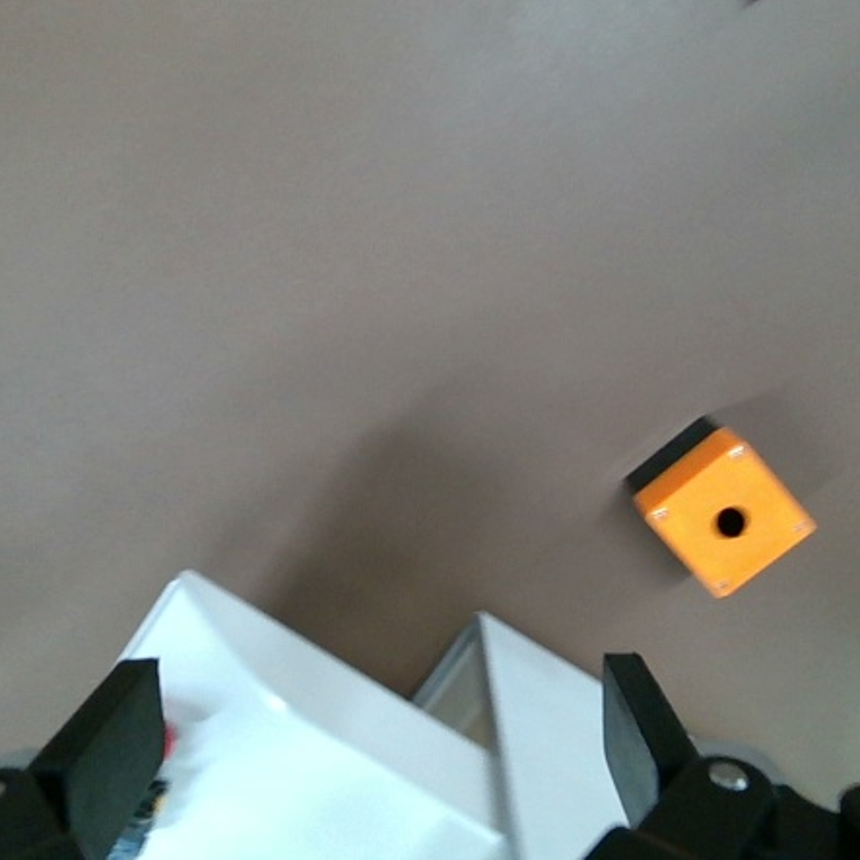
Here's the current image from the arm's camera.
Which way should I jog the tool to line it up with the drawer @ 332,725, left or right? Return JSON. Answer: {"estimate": "left"}
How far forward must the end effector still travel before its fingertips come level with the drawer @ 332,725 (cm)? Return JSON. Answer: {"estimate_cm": 16.9}
